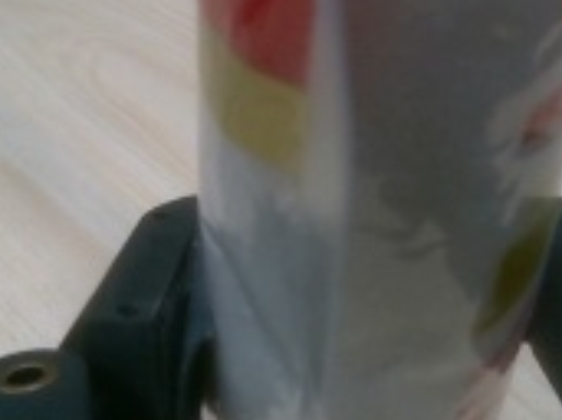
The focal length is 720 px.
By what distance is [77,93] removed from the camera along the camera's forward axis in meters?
0.29

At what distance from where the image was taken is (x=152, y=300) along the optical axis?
0.07 metres

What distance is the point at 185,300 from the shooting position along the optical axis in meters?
0.08

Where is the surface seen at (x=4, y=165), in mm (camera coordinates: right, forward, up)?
(-96, 254, 16)

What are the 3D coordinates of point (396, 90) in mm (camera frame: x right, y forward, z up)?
(9, 56, 9)

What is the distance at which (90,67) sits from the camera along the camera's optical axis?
30.5 cm

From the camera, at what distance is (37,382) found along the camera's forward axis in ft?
0.22

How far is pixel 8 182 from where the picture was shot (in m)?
0.25

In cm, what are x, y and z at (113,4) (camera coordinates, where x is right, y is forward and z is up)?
(-8.1, 34.9, 10.0)

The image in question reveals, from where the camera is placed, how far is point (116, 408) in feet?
0.23

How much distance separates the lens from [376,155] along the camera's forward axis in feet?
0.19

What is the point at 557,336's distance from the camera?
0.09m
